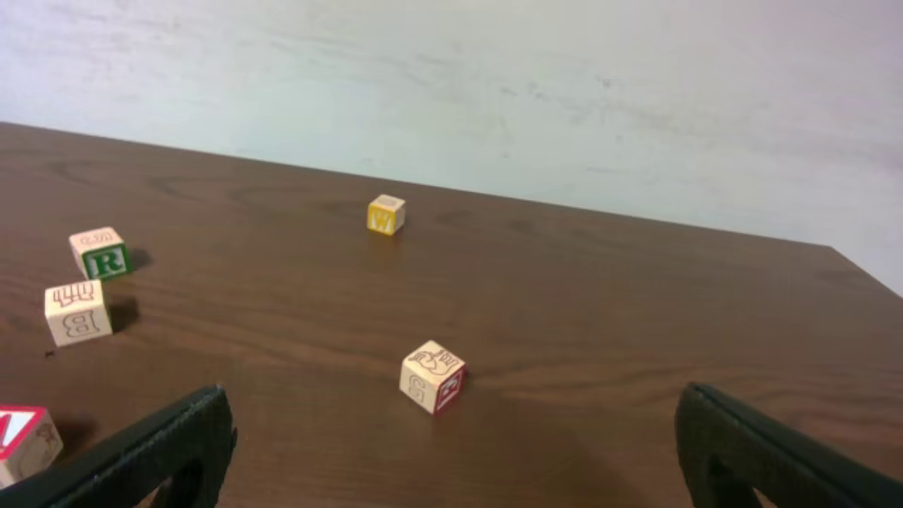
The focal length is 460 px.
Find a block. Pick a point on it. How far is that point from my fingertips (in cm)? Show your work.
Where the fingertips would meet: pixel (446, 420), depth ~ 9.5 cm
Block: pixel (433, 369), depth ~ 29.2 cm
Forward = object depth - fingertip depth = 29.2 - 9.5 = 19.7 cm
Right of the fingertips ~ -0.8 cm
Down from the fingertips ~ 4.0 cm
Total distance = sqrt(forward**2 + right**2 + down**2) = sqrt(19.7**2 + (-0.8)**2 + 4.0**2) = 20.1 cm
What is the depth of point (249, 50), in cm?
56.7
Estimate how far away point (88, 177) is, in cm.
49.8
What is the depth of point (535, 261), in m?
0.489
